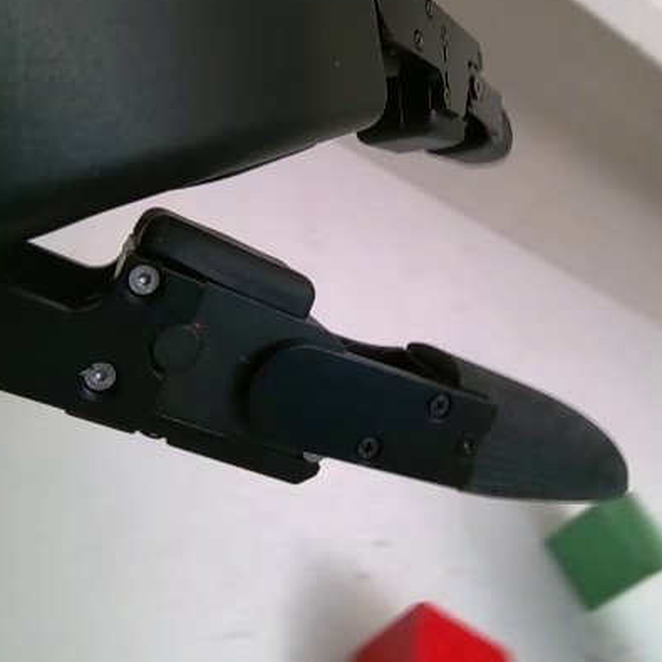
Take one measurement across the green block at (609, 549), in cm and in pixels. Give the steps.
Physical size ~ 5.6 cm
Opposite edges: (565, 576), (654, 522)
Size in the image = sqrt((654 - 565)**2 + (576 - 522)**2) = 104 px
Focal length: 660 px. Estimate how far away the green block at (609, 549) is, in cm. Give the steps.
Depth = focal length * physical size / size in the image = 660 * 5.6 / 104 = 35.5 cm
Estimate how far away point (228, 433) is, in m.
0.088
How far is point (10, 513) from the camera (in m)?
0.234
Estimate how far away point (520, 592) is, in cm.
33.3
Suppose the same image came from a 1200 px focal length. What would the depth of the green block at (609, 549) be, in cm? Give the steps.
Depth = focal length * physical size / size in the image = 1200 * 5.6 / 104 = 64.6 cm
